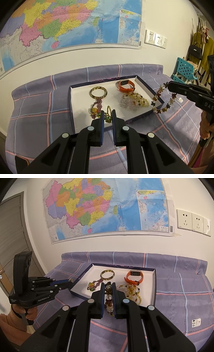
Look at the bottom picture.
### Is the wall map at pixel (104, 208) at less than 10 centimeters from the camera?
no

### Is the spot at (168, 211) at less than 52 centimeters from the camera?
yes

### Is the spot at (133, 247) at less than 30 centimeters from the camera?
no

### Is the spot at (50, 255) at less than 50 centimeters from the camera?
no

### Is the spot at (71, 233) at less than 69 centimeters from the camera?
yes

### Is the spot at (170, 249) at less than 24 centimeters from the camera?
no

